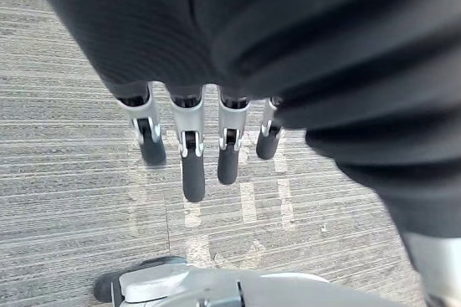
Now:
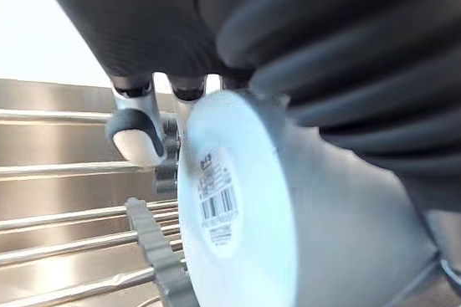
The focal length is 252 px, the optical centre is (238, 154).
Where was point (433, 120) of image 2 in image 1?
moved
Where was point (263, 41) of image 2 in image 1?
on the gripper
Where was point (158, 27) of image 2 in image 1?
on the gripper
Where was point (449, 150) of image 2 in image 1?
moved
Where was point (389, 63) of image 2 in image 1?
on the gripper
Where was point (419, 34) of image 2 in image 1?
on the gripper
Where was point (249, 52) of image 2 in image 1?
on the gripper
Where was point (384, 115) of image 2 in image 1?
on the gripper
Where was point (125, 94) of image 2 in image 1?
on the gripper
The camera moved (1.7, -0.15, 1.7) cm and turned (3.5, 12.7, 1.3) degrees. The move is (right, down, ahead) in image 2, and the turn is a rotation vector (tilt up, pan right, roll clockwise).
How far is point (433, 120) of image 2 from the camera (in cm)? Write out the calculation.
In image 1: it moved, so can't triangulate
Depth by eye ≈ 5.1 cm
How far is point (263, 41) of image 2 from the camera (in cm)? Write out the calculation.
In image 1: it moves with the camera, so can't triangulate
Depth by eye ≈ 5.4 cm
